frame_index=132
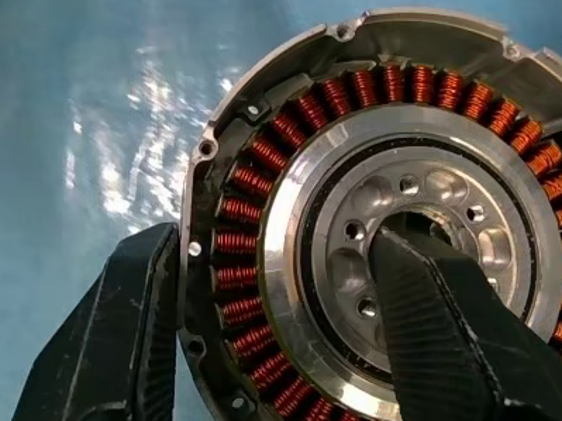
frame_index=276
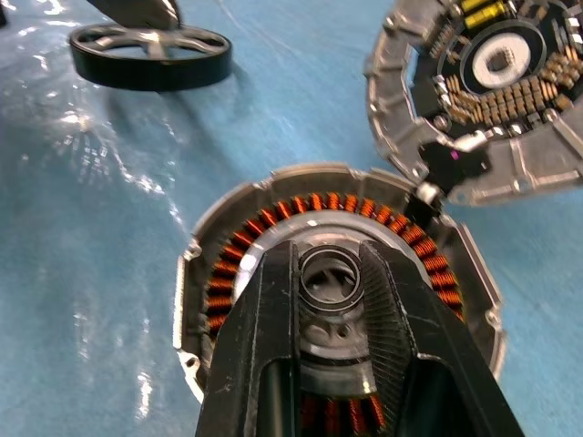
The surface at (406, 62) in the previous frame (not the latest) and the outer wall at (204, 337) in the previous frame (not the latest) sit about 6.6 cm from each other.
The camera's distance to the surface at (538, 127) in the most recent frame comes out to 10.6 cm.
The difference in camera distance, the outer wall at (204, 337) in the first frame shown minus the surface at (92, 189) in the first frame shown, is -3.7 cm.
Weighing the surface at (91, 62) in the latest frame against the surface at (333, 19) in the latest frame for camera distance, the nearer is the surface at (91, 62) in the latest frame.
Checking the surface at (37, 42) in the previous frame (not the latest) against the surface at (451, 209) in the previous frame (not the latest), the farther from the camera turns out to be the surface at (37, 42) in the previous frame (not the latest).
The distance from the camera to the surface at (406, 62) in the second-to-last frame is 11.3 cm.
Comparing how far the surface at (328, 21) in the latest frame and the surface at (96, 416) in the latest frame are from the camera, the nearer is the surface at (96, 416) in the latest frame.
